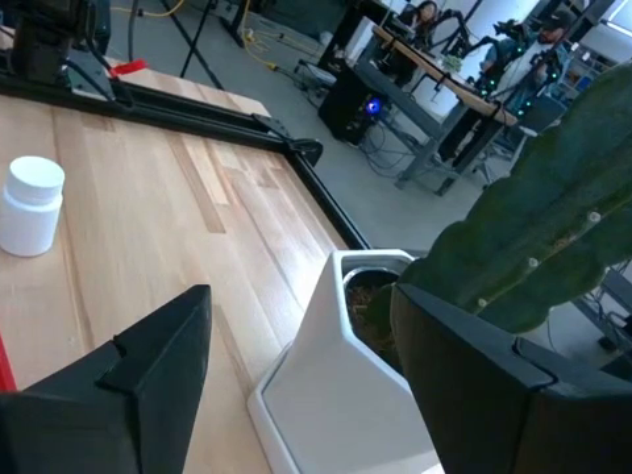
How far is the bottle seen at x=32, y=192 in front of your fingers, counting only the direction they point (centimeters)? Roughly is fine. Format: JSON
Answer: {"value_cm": 19}
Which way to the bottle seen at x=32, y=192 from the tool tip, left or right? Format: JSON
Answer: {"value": "left"}
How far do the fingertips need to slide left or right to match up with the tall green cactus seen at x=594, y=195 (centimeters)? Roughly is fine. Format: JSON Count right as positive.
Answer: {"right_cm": 13}
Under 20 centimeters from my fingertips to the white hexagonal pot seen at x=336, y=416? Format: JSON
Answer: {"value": true}
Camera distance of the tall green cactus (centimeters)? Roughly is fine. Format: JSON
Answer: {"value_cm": 18}
